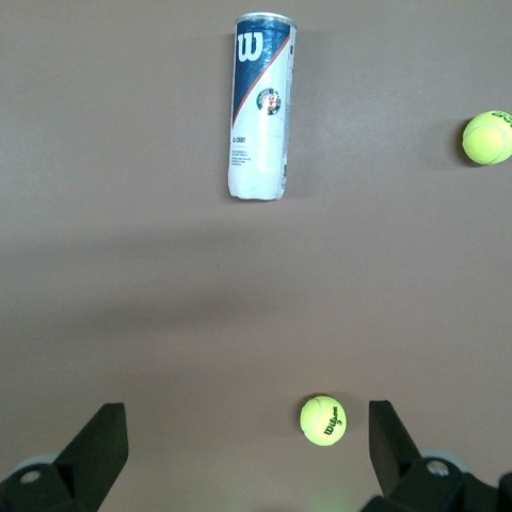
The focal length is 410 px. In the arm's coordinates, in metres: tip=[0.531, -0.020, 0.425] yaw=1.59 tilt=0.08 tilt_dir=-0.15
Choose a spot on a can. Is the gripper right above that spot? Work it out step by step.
Can: pixel (265, 34)
Where the gripper would land: (268, 242)
Error right in the image ~ 0.002 m
Error up in the image ~ 0.249 m
Image right, in the arm's axes = (cos(yaw), sin(yaw)) = (cos(1.59), sin(1.59)) = (-0.019, 1.000)
Image up, in the arm's axes = (-sin(yaw), cos(yaw)) = (-1.000, -0.019)
Move = error right * image right + error up * image up = 0.002 * (-0.019, 1.000) + 0.249 * (-1.000, -0.019) = (-0.249, -0.003) m
Target = tip + move = (0.531, -0.020) + (-0.249, -0.003) = (0.282, -0.023) m
Distance to move = sqrt((-0.249)**2 + (-0.003)**2) = 0.249 m
Lined up (within 0.02 m)? 0.249 >= 0.02, so no
